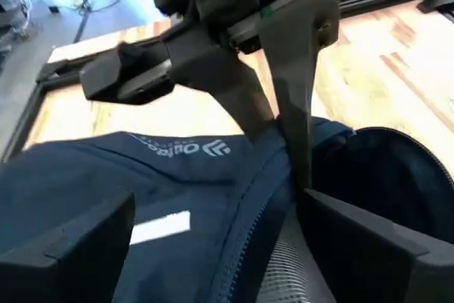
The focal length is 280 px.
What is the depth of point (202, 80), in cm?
13.0
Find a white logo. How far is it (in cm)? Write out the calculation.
Position in the image: (215, 149)
Endpoints: (145, 144), (230, 151)
Size in pixels = √((230 - 145)² + (151 - 144)²) = 85 px
Real size ≈ 8.7 cm
Depth = focal length × real size / size in pixels = 280 × 8.7 / 85 = 28.7 cm
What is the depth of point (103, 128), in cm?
47.0
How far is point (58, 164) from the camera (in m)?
0.254
